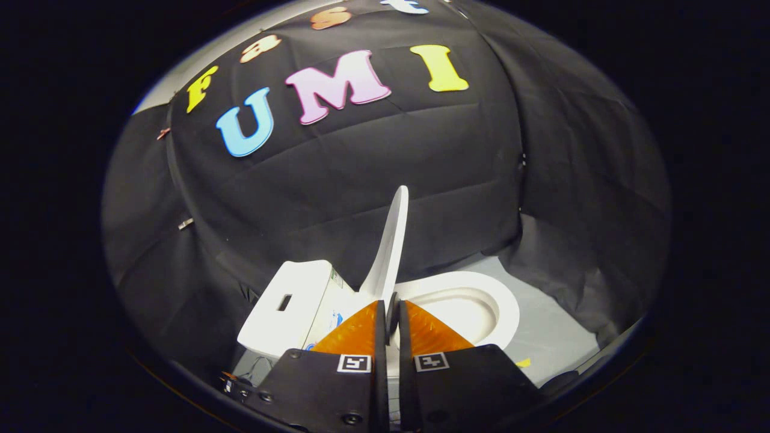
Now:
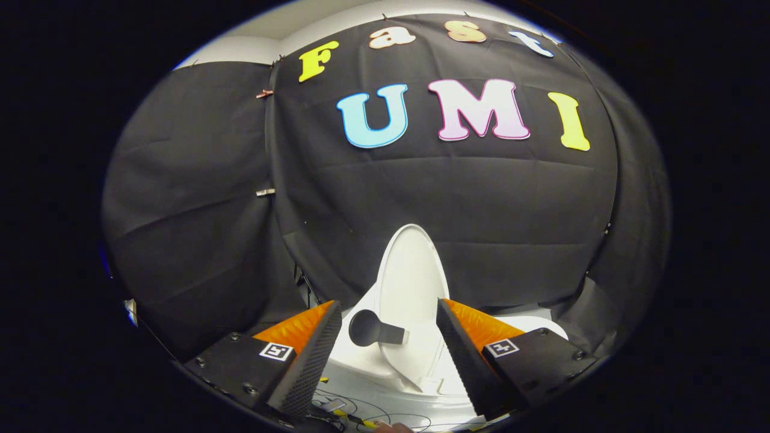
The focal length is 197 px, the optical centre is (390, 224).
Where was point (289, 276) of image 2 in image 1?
[237, 294]
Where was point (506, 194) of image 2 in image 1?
[382, 156]
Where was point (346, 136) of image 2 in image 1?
[228, 151]
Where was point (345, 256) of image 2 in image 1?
[269, 259]
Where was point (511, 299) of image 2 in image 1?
[449, 254]
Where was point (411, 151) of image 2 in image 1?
[283, 145]
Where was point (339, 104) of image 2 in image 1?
[218, 124]
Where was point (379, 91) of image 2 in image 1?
[246, 101]
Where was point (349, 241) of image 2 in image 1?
[265, 244]
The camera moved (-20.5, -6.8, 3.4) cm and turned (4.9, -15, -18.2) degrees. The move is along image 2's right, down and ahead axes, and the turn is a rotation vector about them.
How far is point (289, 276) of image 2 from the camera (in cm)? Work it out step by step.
Match in image 1: (237, 294)
Lens distortion: too large to triangulate
Depth: about 105.1 cm
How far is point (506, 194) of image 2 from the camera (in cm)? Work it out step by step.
Match in image 1: (382, 156)
Lens distortion: too large to triangulate
Depth: about 64.1 cm
